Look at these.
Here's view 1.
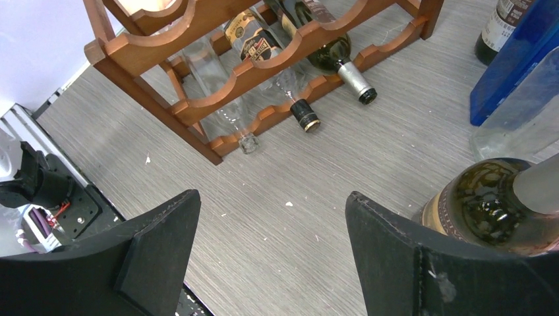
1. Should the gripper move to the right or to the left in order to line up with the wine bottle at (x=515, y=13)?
Right.
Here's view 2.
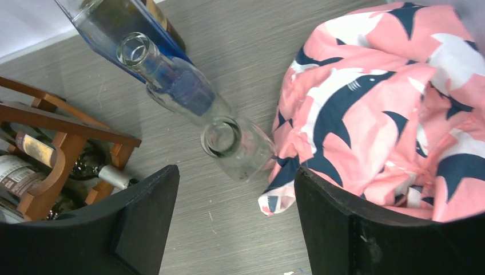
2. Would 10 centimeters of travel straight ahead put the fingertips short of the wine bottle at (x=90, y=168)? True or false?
True.
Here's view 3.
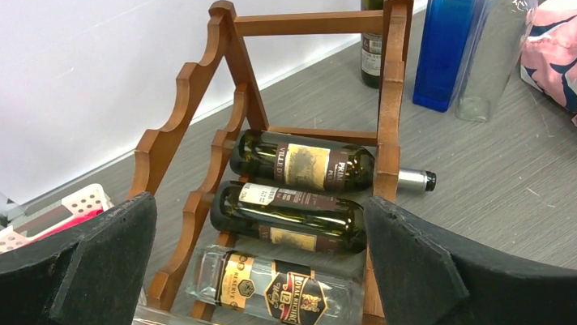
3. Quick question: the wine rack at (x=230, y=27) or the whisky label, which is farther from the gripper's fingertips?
The wine rack.
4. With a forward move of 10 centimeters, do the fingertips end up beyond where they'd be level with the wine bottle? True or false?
False.
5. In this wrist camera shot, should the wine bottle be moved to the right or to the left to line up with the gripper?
Left.
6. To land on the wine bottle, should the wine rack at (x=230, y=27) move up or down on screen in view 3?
Down.
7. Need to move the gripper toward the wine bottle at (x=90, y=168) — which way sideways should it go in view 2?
Left.
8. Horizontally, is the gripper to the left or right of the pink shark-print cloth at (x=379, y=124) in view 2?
Left.
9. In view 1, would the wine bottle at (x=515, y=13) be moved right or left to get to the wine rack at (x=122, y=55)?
Left.
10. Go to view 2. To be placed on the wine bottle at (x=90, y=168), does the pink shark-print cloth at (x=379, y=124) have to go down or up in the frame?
Down.
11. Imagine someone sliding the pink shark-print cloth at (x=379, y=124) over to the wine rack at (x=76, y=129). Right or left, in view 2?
Left.
